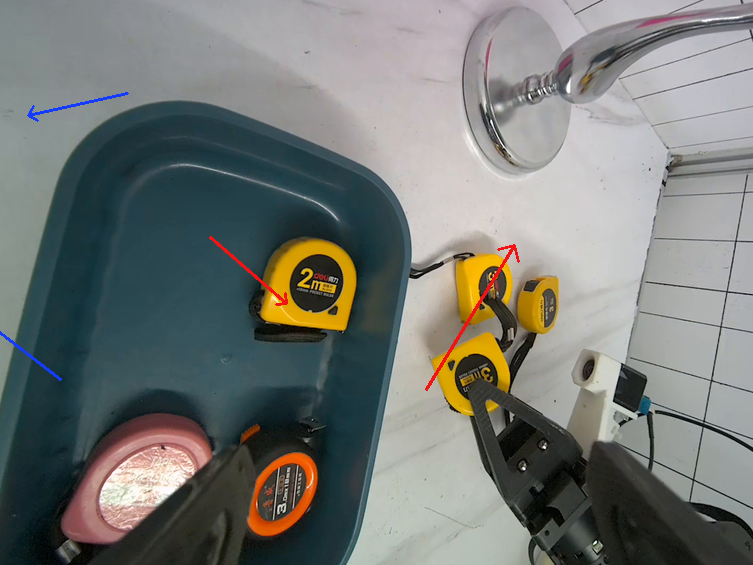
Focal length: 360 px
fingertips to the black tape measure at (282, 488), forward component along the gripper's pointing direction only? around 7.0 centimeters
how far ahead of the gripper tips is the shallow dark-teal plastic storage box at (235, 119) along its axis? around 10.9 centimeters
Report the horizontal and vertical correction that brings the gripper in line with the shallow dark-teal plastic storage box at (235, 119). 7.7 centimeters to the left, then 6.5 centimeters up
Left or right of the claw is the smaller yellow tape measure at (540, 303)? right
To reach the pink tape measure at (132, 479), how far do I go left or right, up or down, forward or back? 14.0 centimeters to the left, then 9.0 centimeters down, then 5.2 centimeters forward
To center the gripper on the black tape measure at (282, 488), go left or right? left
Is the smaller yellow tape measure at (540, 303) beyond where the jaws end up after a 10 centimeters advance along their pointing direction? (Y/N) Y
